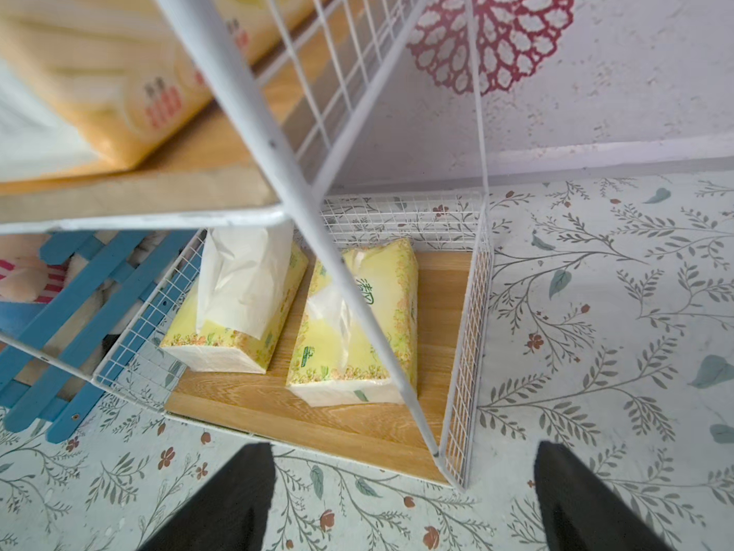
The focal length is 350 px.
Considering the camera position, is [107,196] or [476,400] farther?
[476,400]

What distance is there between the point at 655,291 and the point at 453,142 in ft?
0.882

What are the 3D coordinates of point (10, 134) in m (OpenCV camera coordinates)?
(-0.071, -0.027, 0.078)

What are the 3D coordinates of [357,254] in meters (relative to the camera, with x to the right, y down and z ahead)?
(-0.006, -0.018, 0.317)

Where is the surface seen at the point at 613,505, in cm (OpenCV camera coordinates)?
(4.9, 4.3, 6.6)

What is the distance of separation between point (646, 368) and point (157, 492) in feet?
1.346

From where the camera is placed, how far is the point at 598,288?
0.930ft

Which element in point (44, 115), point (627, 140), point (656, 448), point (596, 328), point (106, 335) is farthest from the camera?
point (106, 335)

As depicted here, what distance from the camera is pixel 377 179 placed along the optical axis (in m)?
0.490

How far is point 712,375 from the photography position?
22.0cm

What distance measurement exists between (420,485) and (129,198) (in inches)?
9.82

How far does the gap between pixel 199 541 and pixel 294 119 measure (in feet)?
0.245

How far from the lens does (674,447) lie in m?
0.208

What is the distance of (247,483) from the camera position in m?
0.086

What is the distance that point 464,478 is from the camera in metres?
0.240

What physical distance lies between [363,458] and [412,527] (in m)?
0.053

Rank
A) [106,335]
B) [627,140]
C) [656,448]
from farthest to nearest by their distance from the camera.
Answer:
[106,335]
[627,140]
[656,448]

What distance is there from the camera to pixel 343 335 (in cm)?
26.7

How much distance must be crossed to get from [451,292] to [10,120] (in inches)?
11.45

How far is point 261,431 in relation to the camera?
0.311 metres

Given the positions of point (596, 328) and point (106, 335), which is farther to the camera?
point (106, 335)

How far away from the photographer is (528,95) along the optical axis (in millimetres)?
361

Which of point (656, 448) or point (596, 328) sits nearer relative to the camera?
point (656, 448)
